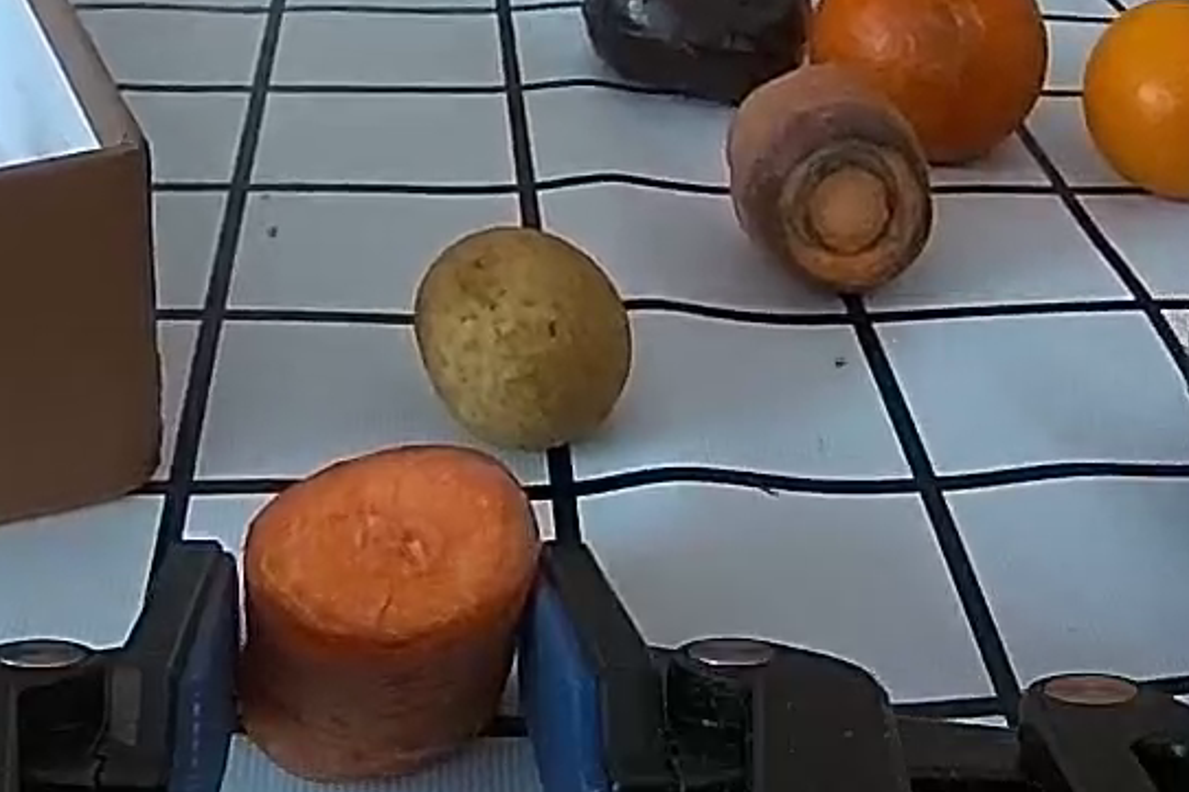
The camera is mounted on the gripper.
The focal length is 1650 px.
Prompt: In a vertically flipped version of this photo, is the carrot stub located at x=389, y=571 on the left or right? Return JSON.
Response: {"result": "left"}

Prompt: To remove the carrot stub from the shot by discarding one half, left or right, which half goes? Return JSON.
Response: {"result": "left"}

